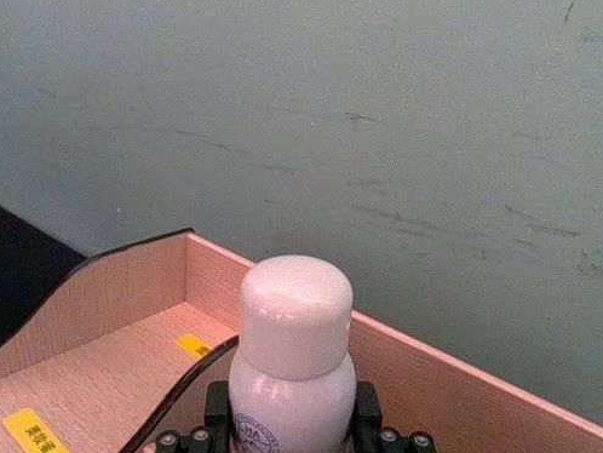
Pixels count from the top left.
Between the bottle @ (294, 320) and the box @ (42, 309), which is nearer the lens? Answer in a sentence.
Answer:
Between the bottle @ (294, 320) and the box @ (42, 309), the nearer to the camera turns out to be the bottle.
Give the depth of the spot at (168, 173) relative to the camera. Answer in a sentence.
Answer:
The spot at (168, 173) has a depth from the camera of 17.7 inches.
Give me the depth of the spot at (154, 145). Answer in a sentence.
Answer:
In camera coordinates, the spot at (154, 145) has a depth of 17.8 inches.
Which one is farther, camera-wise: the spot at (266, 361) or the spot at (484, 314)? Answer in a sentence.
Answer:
Comparing how far the spot at (266, 361) and the spot at (484, 314) are from the camera, the farther is the spot at (484, 314).
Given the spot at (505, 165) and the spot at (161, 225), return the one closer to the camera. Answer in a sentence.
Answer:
Comparing how far the spot at (505, 165) and the spot at (161, 225) are from the camera, the nearer is the spot at (505, 165).
